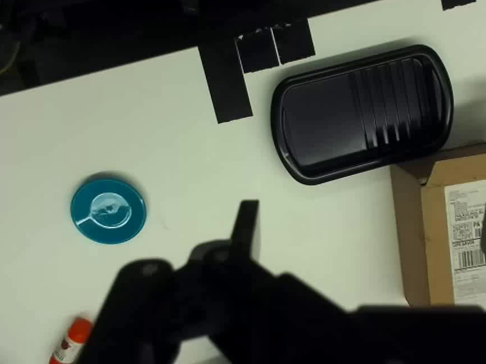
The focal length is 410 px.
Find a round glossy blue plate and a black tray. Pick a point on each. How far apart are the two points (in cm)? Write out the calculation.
Round glossy blue plate: pixel (108, 211), depth ≈ 57.6 cm
Black tray: pixel (361, 115), depth ≈ 58.4 cm
Difference in the image plane ≈ 37.8 cm
Depth difference = 58.4 − 57.6 = 0.8 cm
Distance = √(difference in the image plane² + depth difference²) = √(37.8² + 0.8²) = 37.8 cm
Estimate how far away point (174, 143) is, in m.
0.57
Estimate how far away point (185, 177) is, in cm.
58.3
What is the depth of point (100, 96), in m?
0.54
